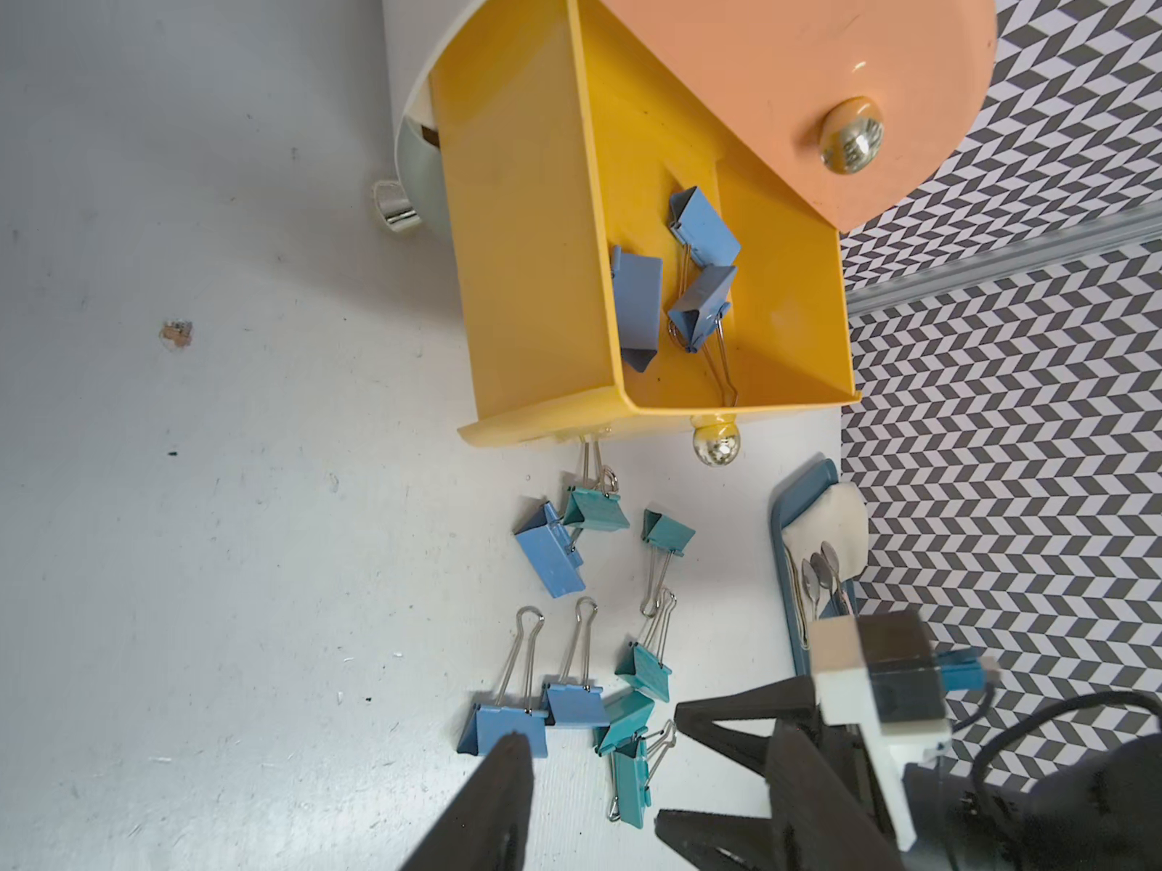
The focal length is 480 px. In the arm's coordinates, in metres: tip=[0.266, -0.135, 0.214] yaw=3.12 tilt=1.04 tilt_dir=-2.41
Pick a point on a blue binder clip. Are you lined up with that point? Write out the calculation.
Blue binder clip: at (496, 718)
Where the gripper would land if lowered straight down: (285, 635)
Gap right in the image ≈ 0.108 m
Gap up in the image ≈ -0.056 m
Image right, in the arm's axes = (cos(yaw), sin(yaw)) = (cos(3.12), sin(3.12)) = (-1.000, 0.022)
Image up, in the arm's axes = (-sin(yaw), cos(yaw)) = (-0.022, -1.000)
Move = gap right × image right + gap up × image up = 0.108 × (-1.000, 0.022) + (-0.056) × (-0.022, -1.000) = (-0.107, 0.058) m
New position = tip + move = (0.266, -0.135) + (-0.107, 0.058) = (0.159, -0.077) m
Distance to move = √((-0.107)² + 0.058²) = 0.122 m
Lined up (within 0.02 m)? 0.122 ≥ 0.02, so no
